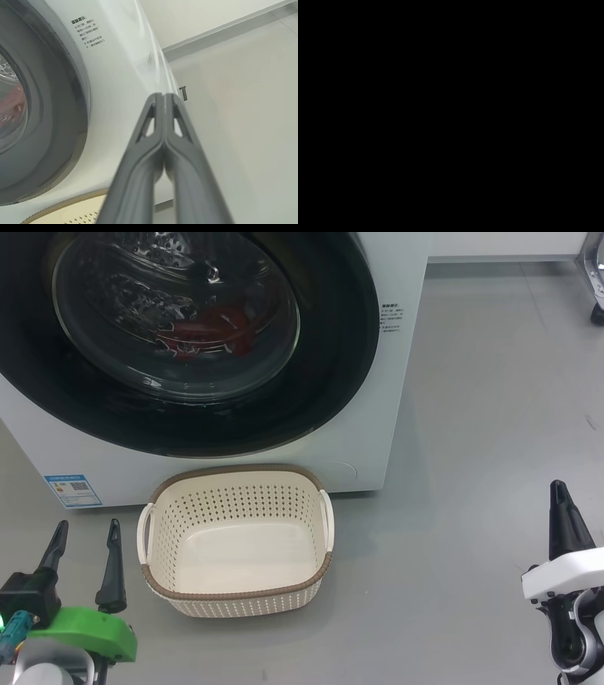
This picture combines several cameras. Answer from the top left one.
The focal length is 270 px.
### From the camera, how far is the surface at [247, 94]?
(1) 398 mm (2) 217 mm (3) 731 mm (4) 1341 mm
(3) 731 mm

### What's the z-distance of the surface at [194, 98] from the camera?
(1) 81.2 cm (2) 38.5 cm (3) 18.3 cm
(1) 81.2 cm

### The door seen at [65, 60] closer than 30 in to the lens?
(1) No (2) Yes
(2) Yes

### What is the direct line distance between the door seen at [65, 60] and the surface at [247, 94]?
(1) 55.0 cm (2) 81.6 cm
(1) 55.0 cm

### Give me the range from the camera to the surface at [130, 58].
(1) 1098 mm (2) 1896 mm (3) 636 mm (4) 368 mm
(4) 368 mm

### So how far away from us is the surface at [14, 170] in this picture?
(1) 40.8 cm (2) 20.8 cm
(1) 40.8 cm

